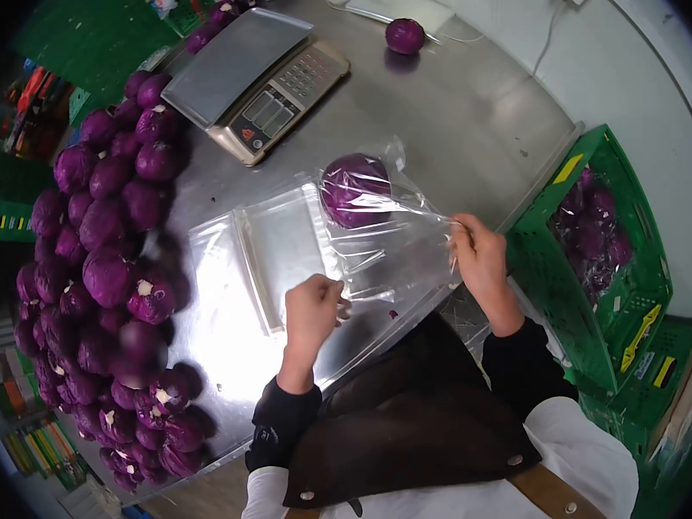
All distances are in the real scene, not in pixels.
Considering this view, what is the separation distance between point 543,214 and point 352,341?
0.449 meters

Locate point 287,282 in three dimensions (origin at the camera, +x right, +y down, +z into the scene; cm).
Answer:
(-11.7, 4.5, 52.2)

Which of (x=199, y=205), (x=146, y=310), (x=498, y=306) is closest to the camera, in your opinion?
(x=498, y=306)

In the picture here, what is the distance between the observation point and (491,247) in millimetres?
295

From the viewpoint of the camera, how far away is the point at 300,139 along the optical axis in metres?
0.545

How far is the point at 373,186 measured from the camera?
38.7cm

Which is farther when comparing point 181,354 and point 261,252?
point 181,354

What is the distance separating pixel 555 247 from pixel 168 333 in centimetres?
93.2

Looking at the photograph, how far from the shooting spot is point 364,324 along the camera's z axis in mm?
516

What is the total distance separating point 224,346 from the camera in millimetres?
557

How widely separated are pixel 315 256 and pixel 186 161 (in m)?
0.435

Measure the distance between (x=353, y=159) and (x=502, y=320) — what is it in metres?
0.321

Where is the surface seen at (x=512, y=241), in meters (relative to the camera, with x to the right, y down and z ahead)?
(0.397, -0.044, 0.543)

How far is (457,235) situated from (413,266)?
0.773 ft

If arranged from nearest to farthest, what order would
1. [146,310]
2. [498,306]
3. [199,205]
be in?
1. [498,306]
2. [146,310]
3. [199,205]

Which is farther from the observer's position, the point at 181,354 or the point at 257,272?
the point at 181,354

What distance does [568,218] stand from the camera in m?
0.499

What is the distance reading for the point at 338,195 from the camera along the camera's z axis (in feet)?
1.308

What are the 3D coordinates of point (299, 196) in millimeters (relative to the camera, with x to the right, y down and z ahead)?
(-95, -128, 529)

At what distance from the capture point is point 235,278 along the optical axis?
1.759ft

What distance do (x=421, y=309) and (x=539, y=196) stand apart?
1.212 ft

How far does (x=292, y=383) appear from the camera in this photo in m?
0.311

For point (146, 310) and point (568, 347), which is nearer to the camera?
point (146, 310)
